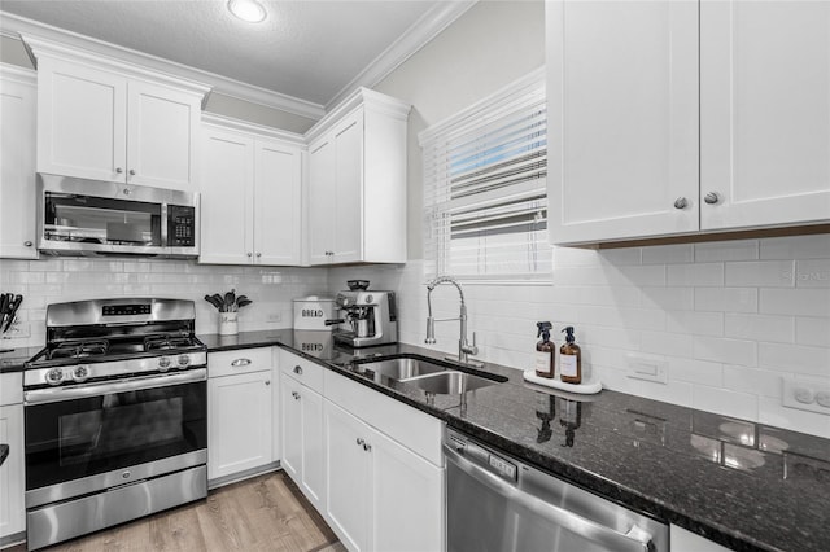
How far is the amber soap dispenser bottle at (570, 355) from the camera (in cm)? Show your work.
Endpoints: (570, 326), (570, 383)
True size ≈ 21.9 cm
Apparent size = 383 - 326 = 57 px
Focal length ≈ 400 px
Depth = focal length · true size / apparent size = 400 · 21.9 / 57 = 153.7 cm
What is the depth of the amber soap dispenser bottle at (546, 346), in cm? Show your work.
Endpoints: (545, 321), (544, 378)
True size ≈ 22.8 cm
Apparent size = √((545 - 544)² + (378 - 321)²) = 57 px
Depth = focal length · true size / apparent size = 400 · 22.8 / 57 = 160.0 cm
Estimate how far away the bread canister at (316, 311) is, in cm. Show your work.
Endpoints: (292, 312), (335, 312)
True size ≈ 33.6 cm
Apparent size = 335 - 292 = 43 px
Depth = focal length · true size / apparent size = 400 · 33.6 / 43 = 312.6 cm
